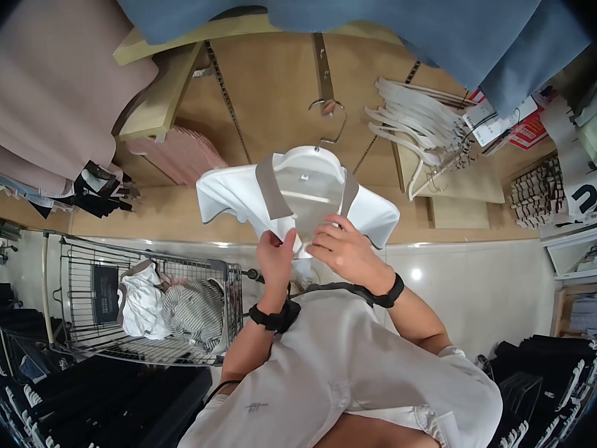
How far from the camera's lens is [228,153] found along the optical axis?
44.47 inches

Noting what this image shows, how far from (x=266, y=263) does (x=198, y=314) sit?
18.05 inches

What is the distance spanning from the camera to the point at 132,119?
0.321 m

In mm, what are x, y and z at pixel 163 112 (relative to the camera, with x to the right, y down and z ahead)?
(-242, -203, 325)

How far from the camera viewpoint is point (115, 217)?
4.500 feet

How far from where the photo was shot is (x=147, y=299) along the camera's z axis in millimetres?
776

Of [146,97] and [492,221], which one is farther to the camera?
[492,221]

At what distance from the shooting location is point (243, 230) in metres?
1.457

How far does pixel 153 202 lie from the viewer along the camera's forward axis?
4.452 ft

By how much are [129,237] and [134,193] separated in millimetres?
748

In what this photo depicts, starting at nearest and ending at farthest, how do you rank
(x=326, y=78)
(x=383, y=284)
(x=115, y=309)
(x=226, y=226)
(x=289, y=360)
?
(x=326, y=78), (x=289, y=360), (x=383, y=284), (x=115, y=309), (x=226, y=226)

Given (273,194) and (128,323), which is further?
(128,323)

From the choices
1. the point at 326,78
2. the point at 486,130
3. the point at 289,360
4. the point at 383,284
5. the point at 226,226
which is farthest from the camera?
the point at 226,226

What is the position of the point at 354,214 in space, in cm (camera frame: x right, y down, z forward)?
(10.5, -1.9, 42.1)

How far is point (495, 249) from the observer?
4.725ft

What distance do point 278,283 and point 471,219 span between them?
1568 mm

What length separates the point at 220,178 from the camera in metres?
0.418

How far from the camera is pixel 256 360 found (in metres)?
0.362

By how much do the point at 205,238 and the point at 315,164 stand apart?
127.0cm

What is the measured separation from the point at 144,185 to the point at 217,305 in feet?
4.242

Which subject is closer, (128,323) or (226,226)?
(128,323)

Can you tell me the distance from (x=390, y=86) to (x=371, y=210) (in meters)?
0.441

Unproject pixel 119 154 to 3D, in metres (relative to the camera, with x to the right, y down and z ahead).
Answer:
(-1.046, -0.412, 0.987)
